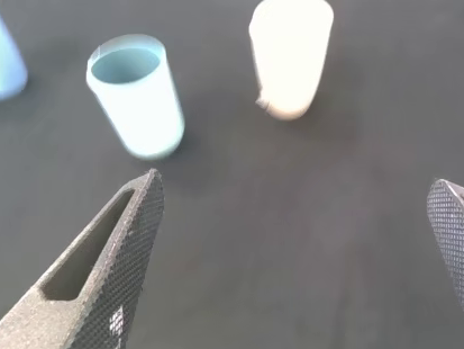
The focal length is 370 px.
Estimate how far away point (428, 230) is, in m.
0.349
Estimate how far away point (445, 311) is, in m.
0.308
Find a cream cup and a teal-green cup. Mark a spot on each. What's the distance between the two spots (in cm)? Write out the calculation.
Cream cup: pixel (290, 56), depth ≈ 35.4 cm
Teal-green cup: pixel (138, 95), depth ≈ 32.5 cm
Gap in the image plane ≈ 14.5 cm
Depth gap = 35.4 − 32.5 = 2.9 cm
Straight-line distance = √(gap in the image plane² + depth gap²) = √(14.5² + 2.9²) = 14.8 cm
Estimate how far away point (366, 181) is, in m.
0.381
